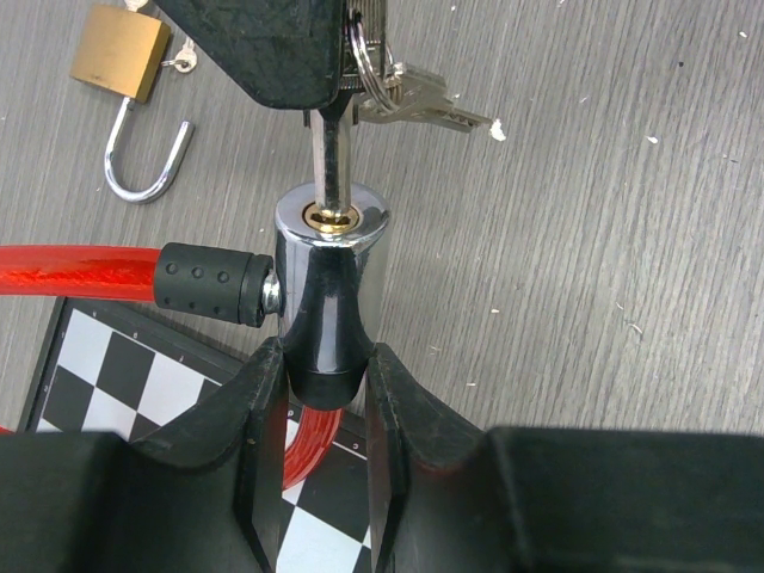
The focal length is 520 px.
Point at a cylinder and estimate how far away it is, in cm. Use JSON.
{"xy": [331, 263], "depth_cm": 10.1}
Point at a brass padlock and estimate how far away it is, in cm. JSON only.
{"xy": [123, 42], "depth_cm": 32.1}
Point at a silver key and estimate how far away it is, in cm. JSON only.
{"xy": [426, 106], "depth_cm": 10.1}
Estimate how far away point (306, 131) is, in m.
0.28
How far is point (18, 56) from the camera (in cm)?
38.7
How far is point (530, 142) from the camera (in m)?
0.23
